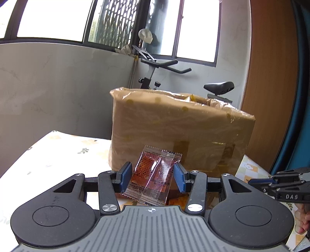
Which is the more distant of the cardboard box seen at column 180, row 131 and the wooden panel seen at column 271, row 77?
Farther: the wooden panel
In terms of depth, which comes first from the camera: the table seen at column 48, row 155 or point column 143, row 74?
The table seen at column 48, row 155, by the look of it.
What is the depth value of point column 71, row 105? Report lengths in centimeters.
Looks like 108.9 centimeters.
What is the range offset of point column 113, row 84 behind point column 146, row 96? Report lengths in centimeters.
It's 121.3 centimeters deeper.
